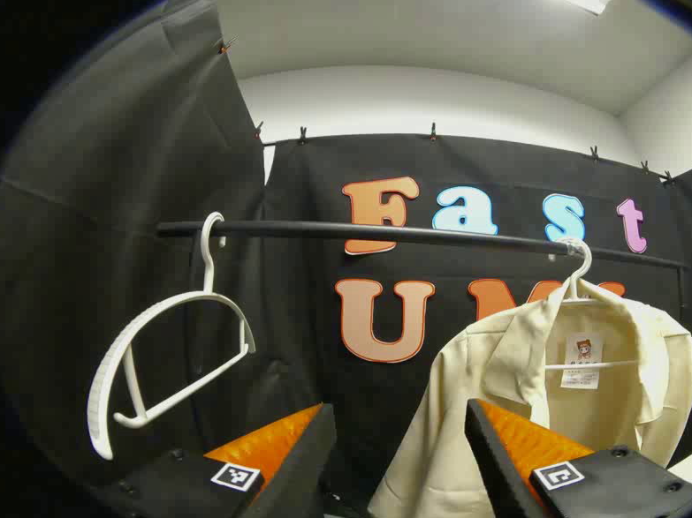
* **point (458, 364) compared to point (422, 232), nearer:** point (422, 232)
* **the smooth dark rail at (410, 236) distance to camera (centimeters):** 29.8
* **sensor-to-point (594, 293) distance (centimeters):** 26.1
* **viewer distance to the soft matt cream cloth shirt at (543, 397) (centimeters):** 25.5
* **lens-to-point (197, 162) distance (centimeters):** 66.3
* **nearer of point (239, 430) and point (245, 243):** point (239, 430)
